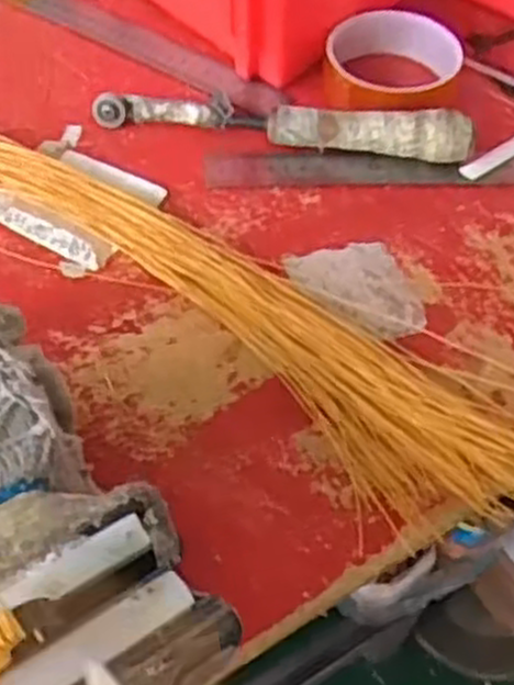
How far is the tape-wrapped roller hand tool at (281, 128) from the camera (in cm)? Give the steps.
Opposite edges: (94, 119), (474, 138)
Physical size across the view: about 22.8 cm
Size in the image = sqrt((474 - 94)^2 + (138 - 119)^2) = 380 px
Focal length: about 880 px
Depth = focal length * physical size / size in the image = 880 * 22.8 / 380 = 52.8 cm
